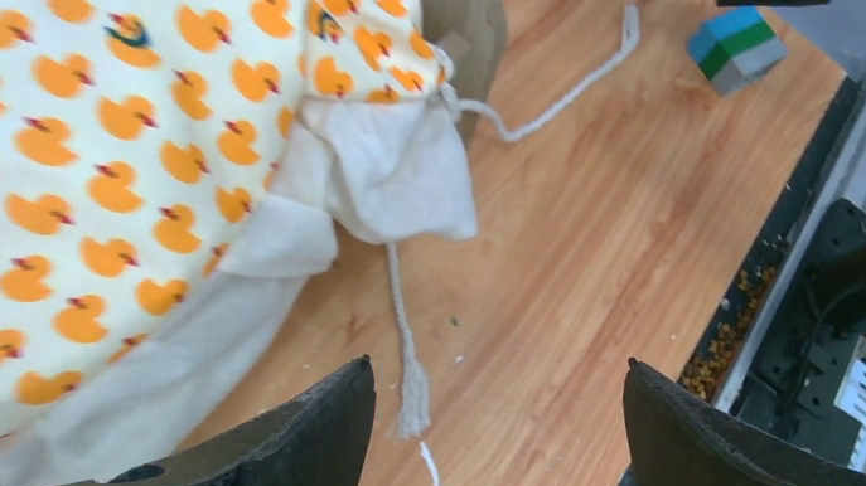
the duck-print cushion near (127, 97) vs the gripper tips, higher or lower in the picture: Higher.
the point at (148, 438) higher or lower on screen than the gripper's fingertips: Lower.
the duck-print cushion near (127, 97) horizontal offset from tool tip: Left by 12.3 centimetres.
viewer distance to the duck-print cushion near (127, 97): 17.8 centimetres.
